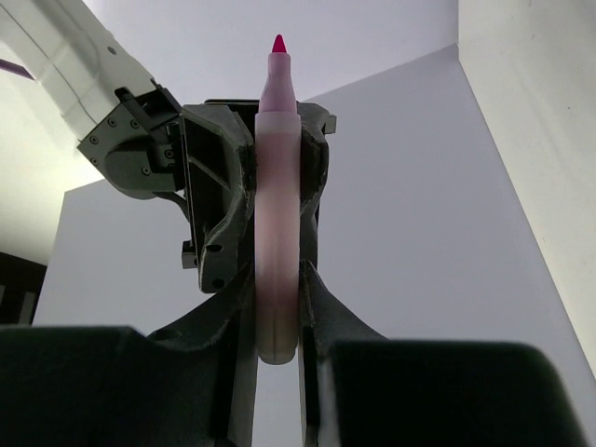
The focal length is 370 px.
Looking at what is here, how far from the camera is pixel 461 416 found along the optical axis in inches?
1.16

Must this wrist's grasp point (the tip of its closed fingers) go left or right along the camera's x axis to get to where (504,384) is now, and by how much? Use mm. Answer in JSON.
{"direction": "right", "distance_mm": 24}

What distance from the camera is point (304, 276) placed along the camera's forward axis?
0.402 feet

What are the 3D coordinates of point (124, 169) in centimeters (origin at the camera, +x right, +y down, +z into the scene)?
(-12.1, -4.0, 25.4)

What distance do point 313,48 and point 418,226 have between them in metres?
0.449

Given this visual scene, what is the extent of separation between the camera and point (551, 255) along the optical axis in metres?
0.552

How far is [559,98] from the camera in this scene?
398 mm

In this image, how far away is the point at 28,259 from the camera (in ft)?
5.010

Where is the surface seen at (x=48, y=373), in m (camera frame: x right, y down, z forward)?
(-0.022, 0.013, 0.032)

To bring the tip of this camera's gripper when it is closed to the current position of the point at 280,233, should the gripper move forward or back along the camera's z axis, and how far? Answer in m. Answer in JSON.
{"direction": "back", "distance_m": 0.036}

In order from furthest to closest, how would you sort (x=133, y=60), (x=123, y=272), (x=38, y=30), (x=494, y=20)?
(x=123, y=272) → (x=494, y=20) → (x=133, y=60) → (x=38, y=30)

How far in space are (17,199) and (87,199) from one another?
273mm

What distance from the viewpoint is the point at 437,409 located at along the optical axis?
1.18 inches

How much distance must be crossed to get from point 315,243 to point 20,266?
1.817m

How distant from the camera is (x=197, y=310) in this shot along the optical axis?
3.61 inches

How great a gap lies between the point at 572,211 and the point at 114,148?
19.77 inches

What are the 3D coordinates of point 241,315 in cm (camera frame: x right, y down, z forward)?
(-1.4, 2.2, 9.0)

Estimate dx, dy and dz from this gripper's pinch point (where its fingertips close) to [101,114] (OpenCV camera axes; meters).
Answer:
(-0.130, -0.096, 0.102)

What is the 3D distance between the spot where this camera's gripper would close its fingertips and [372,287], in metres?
0.570

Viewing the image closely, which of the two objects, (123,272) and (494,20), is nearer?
(494,20)

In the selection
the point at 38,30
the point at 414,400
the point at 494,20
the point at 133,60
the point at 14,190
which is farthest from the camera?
the point at 14,190

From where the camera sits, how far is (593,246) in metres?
0.411

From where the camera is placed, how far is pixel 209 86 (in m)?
0.864

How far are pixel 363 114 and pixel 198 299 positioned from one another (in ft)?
1.834

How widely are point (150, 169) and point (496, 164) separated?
2.134ft

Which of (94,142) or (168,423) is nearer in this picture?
(168,423)

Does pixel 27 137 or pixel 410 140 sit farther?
pixel 27 137
